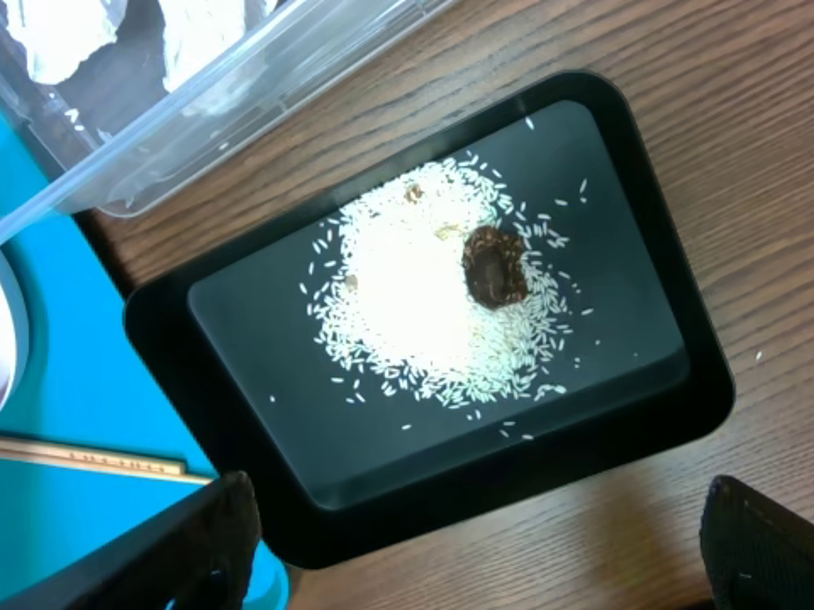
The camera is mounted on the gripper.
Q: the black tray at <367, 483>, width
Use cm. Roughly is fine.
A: 20 cm.
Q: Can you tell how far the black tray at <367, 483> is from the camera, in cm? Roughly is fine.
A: 35 cm.
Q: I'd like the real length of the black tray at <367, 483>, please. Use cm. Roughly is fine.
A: 28 cm.
